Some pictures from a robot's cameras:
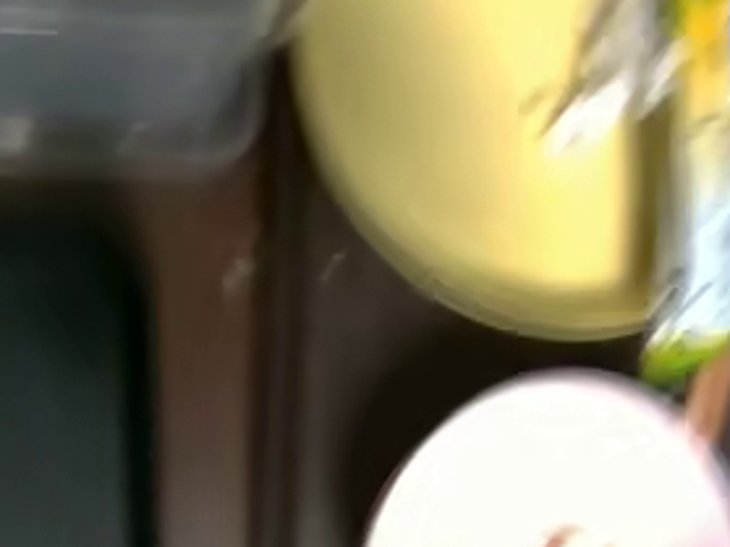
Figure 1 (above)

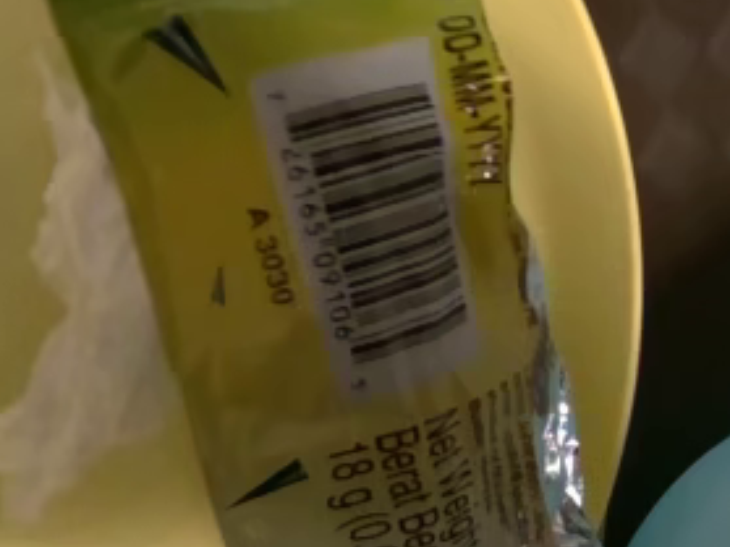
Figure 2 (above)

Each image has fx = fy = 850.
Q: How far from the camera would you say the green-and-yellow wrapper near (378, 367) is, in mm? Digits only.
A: 83
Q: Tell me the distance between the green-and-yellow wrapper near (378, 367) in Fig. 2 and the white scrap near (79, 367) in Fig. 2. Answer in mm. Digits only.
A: 60
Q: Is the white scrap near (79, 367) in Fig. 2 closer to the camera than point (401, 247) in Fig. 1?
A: yes
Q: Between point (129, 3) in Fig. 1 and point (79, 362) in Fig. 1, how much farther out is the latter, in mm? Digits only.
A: 83
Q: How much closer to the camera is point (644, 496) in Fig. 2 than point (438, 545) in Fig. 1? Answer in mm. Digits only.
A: 126
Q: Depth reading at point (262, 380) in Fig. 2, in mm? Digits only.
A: 83
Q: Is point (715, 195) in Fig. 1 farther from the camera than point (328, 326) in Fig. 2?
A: yes
